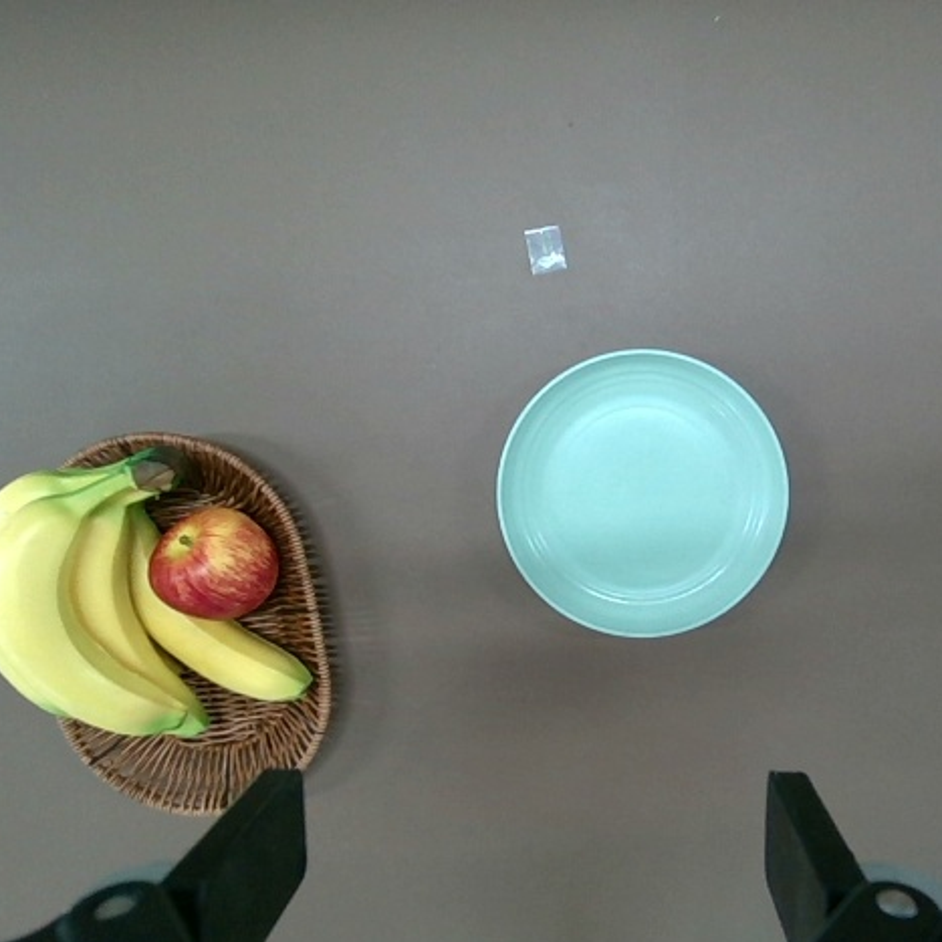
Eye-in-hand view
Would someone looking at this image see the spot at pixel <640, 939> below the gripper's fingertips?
Yes.

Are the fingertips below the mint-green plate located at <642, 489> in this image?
Yes.

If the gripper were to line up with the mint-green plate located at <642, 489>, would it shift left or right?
Right.

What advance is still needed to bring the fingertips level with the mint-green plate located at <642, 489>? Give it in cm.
Approx. 38.9 centimetres.

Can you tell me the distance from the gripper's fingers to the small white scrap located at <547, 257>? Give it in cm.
Approx. 43.1 centimetres.

